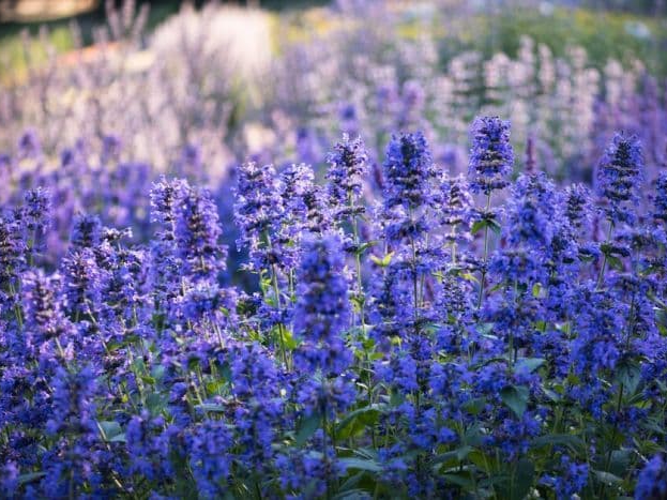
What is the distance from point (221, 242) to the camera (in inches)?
321

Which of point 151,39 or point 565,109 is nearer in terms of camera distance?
point 565,109

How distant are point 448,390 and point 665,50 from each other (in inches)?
554

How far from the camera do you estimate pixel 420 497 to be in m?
3.68

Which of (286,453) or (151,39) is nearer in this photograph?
(286,453)

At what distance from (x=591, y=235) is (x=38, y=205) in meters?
3.64

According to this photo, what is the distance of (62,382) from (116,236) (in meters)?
1.04

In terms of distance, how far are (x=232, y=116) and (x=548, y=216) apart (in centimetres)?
1154

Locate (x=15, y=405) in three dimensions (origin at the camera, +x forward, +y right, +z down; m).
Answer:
(3.89, -1.58, 0.77)

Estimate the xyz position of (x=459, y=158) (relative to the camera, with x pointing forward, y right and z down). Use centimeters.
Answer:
(822, 134, -97)

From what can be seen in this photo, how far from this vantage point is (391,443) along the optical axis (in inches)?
166

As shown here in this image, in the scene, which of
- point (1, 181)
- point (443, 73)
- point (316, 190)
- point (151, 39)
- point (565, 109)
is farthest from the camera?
point (151, 39)

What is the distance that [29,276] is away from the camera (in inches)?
130

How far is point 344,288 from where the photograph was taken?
315cm

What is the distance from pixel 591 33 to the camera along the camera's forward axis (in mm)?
15918

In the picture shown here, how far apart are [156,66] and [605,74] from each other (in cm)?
759

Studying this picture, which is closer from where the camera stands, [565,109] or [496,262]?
[496,262]

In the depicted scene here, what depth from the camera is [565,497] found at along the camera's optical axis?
11.5ft

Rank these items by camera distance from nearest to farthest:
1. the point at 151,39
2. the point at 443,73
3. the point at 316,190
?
1. the point at 316,190
2. the point at 443,73
3. the point at 151,39

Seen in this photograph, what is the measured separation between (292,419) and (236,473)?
404mm

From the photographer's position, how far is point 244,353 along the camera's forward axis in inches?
131

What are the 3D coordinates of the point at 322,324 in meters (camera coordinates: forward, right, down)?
(3.18, -0.04, 0.31)

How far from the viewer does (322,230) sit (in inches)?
157
